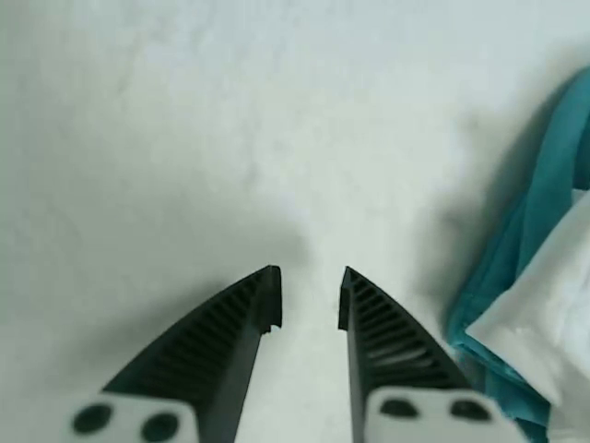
* **distance camera to the point at (96, 14):** 12 cm
* **estimated 3D distance, the point at (496, 34) to the point at (306, 185):** 10 cm
* **lens-to-point at (485, 172) distance:** 16 cm
* **farther of the point at (496, 34) and the point at (113, 118):** the point at (496, 34)
* **camera depth of the point at (546, 231):** 14 cm
* **the point at (306, 185) distance to camera:** 14 cm
* **range to the point at (40, 317):** 12 cm
* **point-to-point distance the point at (40, 317)–the point at (96, 14):** 9 cm
